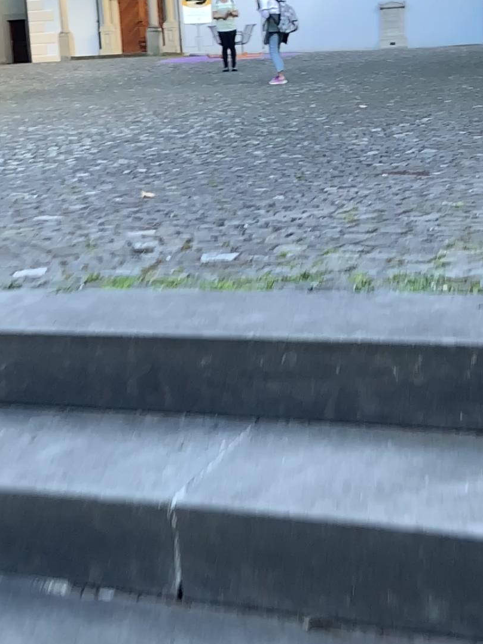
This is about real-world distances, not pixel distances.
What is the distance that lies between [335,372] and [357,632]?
42cm

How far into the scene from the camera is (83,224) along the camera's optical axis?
11.0 ft

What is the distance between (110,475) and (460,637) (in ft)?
1.82

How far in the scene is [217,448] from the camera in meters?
1.51

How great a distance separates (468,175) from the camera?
3.84 metres

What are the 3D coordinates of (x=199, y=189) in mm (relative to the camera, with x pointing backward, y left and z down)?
(-3984, 174, -561)

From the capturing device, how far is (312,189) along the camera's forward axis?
3.79 meters

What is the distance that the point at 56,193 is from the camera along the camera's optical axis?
4.15 meters

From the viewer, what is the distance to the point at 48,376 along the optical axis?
1739 mm

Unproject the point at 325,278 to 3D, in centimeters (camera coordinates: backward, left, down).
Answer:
(-213, -19, -10)

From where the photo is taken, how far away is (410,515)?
1.26 metres

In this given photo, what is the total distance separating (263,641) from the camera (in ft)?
4.15

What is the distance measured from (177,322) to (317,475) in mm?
473

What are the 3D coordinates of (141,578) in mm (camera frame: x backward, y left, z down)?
(-1350, 136, 352)

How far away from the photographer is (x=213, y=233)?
117 inches
